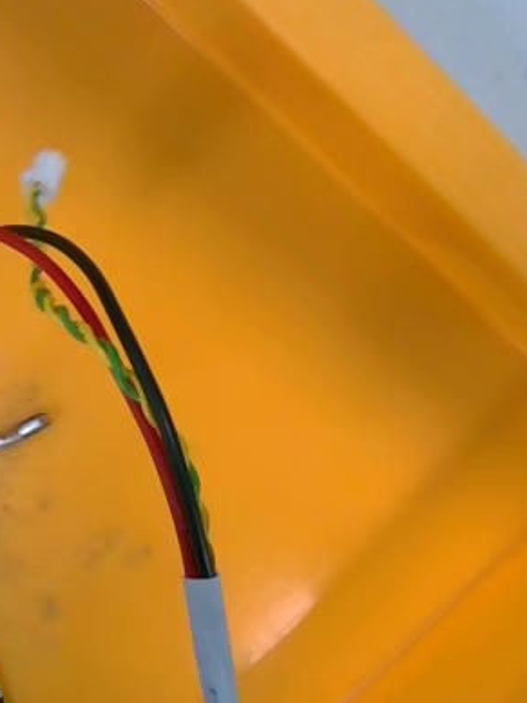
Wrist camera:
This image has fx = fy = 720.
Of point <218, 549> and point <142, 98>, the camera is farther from point <218, 549>.
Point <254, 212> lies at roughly 20.4 cm from the camera.
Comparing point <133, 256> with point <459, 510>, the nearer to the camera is point <133, 256>.
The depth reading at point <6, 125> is 19.0 cm.
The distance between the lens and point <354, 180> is 20.3 cm.
